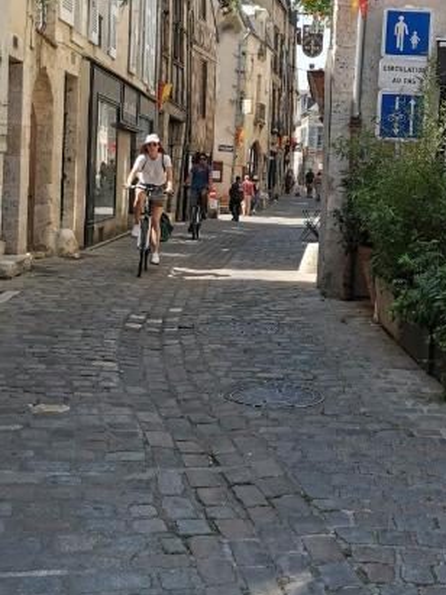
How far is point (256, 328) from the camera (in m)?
8.367
